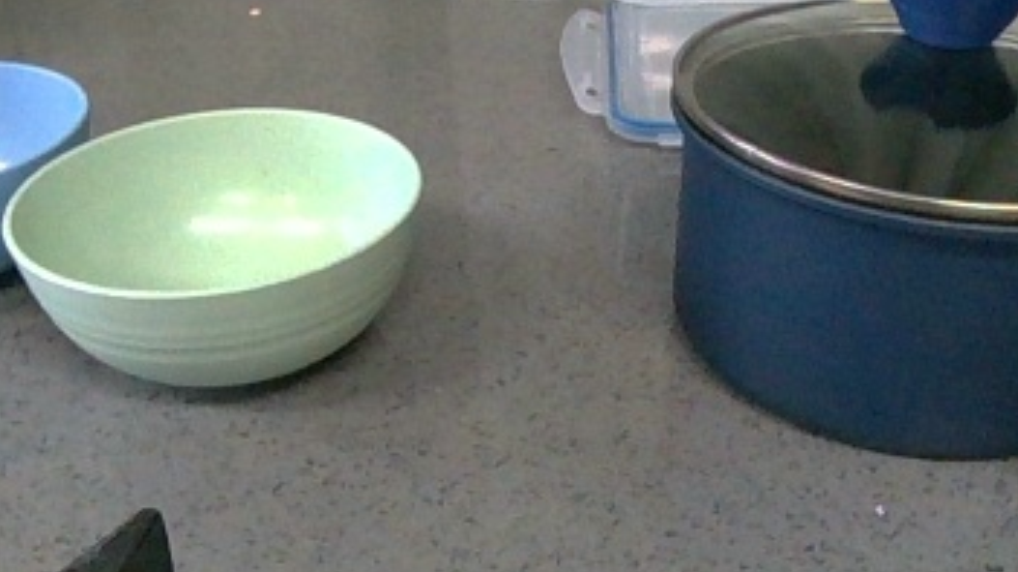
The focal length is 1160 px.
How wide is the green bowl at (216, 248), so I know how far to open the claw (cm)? about 12.7 cm
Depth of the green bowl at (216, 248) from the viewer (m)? about 0.443 m
